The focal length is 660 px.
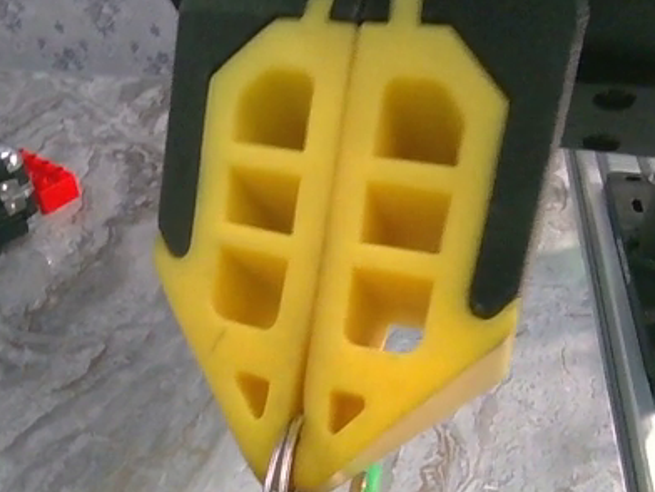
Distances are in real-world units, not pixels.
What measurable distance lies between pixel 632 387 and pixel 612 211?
6.09 inches

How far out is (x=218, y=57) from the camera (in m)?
0.091

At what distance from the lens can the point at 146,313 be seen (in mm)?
382

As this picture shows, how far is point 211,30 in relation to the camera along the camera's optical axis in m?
0.091

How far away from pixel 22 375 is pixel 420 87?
0.325 meters

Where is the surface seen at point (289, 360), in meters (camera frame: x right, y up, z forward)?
(-0.005, -0.015, 0.087)

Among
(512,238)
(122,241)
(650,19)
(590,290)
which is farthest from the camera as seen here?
(122,241)

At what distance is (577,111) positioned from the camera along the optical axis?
0.409 ft

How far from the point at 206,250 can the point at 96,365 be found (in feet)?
0.945

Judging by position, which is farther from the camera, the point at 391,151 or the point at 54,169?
the point at 54,169

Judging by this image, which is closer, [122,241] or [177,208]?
[177,208]

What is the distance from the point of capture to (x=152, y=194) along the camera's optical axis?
1.584ft

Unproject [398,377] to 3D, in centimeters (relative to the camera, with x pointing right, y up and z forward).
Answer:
(0.9, -1.7, 8.3)

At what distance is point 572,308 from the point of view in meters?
0.387

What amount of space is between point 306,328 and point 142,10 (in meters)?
0.708

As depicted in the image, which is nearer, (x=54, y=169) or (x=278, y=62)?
(x=278, y=62)

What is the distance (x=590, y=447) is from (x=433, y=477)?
7.8 cm

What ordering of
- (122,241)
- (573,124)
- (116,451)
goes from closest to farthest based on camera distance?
(573,124) → (116,451) → (122,241)

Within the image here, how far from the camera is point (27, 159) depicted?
1.597 feet

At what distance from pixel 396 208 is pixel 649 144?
6.7cm

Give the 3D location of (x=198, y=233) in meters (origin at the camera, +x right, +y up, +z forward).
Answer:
(-0.018, 0.002, 0.091)

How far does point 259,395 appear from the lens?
0.298ft

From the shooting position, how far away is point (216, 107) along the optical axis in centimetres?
9.0
